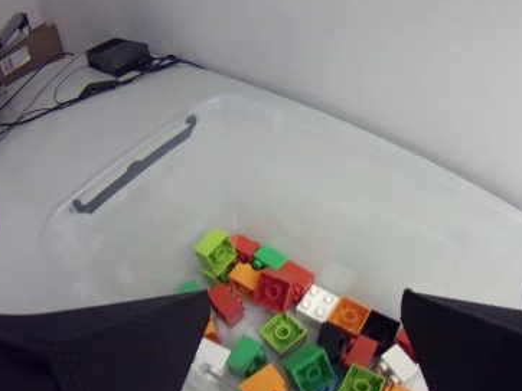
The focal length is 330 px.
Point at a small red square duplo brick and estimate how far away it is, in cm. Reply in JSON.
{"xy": [225, 302], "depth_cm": 28.5}
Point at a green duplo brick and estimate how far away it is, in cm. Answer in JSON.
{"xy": [283, 332], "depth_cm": 28.6}
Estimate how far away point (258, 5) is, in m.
0.514
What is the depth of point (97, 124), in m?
0.553
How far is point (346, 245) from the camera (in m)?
0.268
